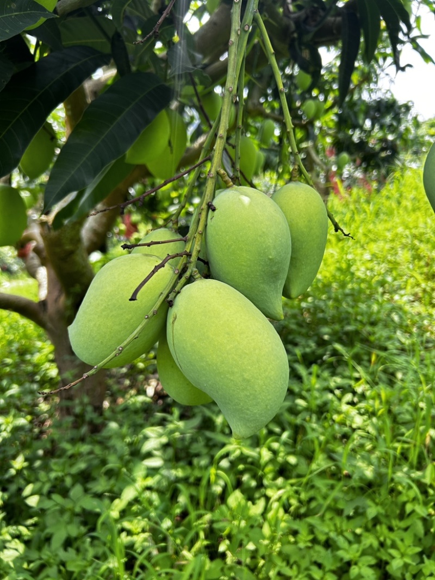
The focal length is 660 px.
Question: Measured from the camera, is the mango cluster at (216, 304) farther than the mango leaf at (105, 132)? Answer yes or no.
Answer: No

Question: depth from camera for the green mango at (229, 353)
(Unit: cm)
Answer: 45.6 centimeters

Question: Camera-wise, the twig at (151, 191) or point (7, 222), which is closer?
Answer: The twig at (151, 191)

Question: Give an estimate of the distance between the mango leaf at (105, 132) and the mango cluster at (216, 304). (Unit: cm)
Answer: 25.4 centimeters

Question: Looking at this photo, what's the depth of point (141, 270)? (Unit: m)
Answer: 0.504 meters

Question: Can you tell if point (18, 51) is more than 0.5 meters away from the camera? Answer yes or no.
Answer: Yes

